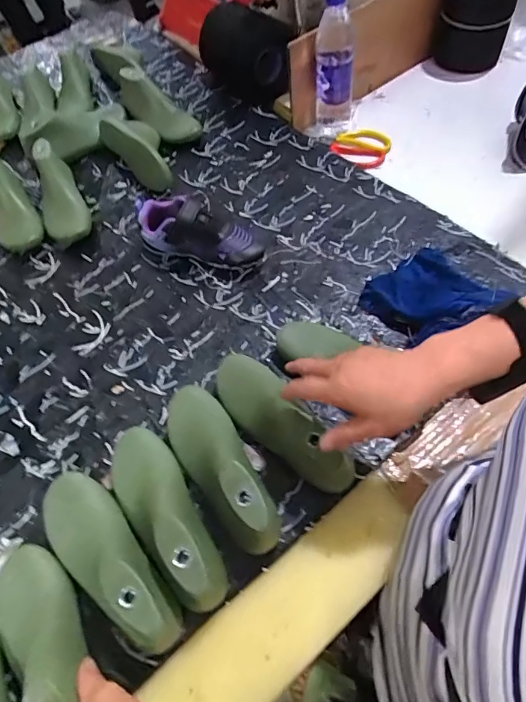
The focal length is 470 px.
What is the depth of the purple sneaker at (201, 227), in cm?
68.4
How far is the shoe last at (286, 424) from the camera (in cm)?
51.7
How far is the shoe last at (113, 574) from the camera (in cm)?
45.6
